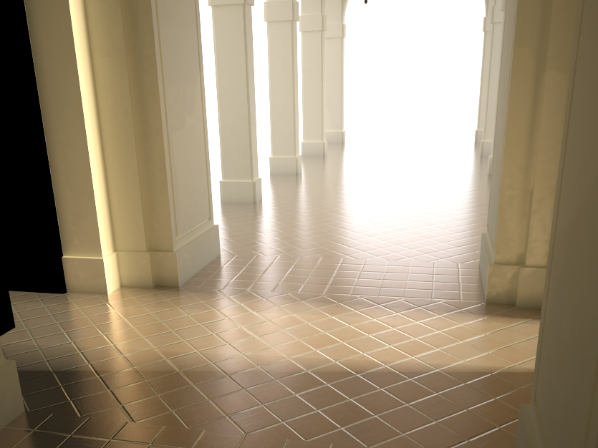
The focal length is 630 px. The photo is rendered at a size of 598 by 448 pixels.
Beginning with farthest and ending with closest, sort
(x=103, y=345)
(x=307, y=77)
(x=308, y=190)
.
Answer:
(x=307, y=77) > (x=308, y=190) > (x=103, y=345)

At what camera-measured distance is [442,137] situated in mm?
24570

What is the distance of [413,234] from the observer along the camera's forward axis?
9716mm

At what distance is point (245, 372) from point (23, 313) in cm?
294

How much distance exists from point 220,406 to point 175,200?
3387mm

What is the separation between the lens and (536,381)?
352 cm

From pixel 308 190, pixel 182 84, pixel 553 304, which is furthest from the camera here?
pixel 308 190

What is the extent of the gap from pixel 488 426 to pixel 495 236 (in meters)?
2.79

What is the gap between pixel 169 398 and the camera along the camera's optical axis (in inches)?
185

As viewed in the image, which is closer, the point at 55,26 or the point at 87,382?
the point at 87,382

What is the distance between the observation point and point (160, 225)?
734cm

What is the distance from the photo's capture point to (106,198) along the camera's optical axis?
724 centimetres

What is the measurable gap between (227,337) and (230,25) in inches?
300

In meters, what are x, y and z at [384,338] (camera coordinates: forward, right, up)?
(5.77, 0.80, -1.07)

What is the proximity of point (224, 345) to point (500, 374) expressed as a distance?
243 centimetres

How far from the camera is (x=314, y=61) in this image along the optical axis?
19294mm

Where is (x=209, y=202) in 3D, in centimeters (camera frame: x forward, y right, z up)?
(854, -121, 29)

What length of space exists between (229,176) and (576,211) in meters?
10.1

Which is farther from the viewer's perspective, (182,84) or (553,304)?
(182,84)

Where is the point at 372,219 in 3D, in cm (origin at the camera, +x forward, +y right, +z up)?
(1083, 124, 7)

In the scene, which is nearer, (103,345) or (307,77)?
(103,345)

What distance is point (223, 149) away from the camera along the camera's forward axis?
1243 centimetres

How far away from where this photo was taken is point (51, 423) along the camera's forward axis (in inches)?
172
